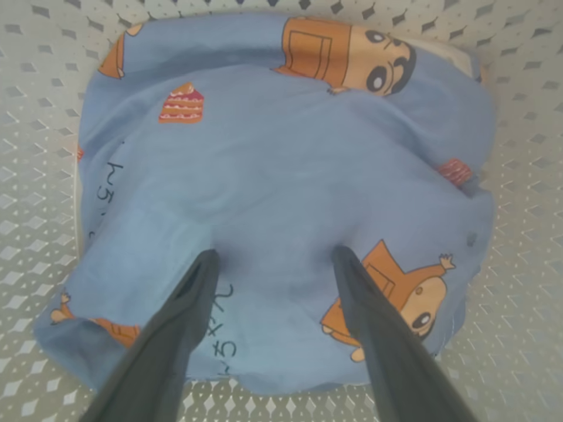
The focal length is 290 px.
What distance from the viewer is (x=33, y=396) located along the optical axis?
0.456 ft

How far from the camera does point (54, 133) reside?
135 millimetres

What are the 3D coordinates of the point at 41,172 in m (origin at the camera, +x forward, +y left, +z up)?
(0.138, 0.116, 0.019)

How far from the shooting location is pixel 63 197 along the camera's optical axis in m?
0.150

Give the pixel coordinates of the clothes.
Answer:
(285, 163)

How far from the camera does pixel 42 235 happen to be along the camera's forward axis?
0.473ft

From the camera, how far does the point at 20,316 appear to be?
0.447ft

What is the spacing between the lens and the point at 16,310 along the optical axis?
0.134 metres

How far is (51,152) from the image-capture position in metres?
0.138

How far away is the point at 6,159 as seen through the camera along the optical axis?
0.122 m

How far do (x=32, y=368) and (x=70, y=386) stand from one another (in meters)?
0.023

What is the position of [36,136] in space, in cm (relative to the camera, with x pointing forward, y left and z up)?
(12.9, 11.2, 3.4)
